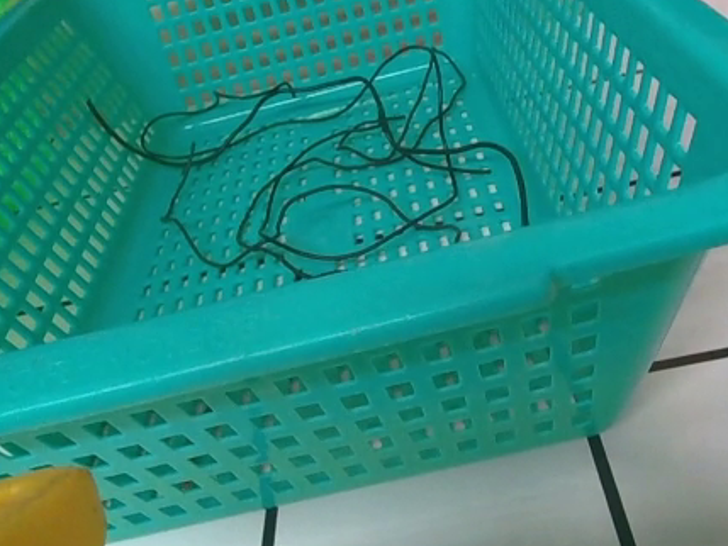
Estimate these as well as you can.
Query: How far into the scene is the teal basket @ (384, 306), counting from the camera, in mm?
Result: 108 mm
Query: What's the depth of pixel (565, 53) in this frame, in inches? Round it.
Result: 9 in
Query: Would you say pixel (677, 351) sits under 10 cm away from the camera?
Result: no
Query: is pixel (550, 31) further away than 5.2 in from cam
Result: yes
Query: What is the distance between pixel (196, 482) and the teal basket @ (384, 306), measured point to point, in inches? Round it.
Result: 4 in
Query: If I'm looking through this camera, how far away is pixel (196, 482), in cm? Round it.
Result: 18 cm
